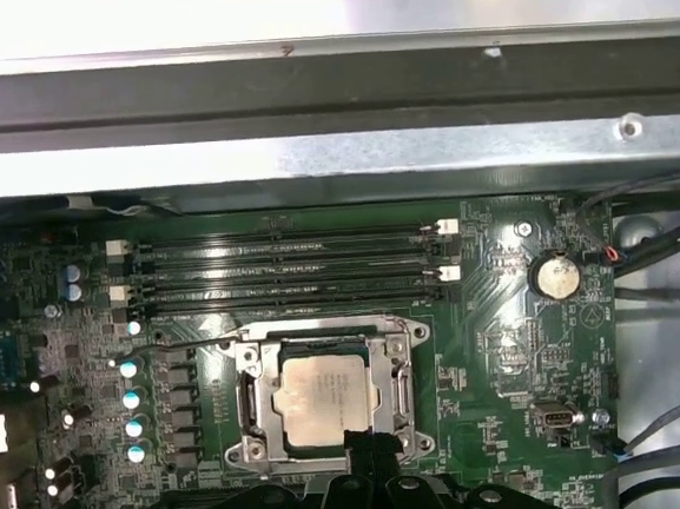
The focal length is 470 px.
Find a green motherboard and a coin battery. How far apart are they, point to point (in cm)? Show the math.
Green motherboard: at (522, 374), depth ~ 23.0 cm
Coin battery: at (556, 275), depth ~ 22.1 cm
Offset in the image plane ~ 5.1 cm
Depth offset = 23.0 - 22.1 = 0.9 cm
Straight-line distance = sqrt(offset in the image plane**2 + depth offset**2) = sqrt(5.1**2 + 0.9**2) = 5.2 cm
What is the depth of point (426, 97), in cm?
7.3
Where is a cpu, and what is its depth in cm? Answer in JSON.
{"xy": [324, 401], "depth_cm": 22.2}
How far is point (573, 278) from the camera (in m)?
0.221
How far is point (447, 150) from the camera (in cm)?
7.5
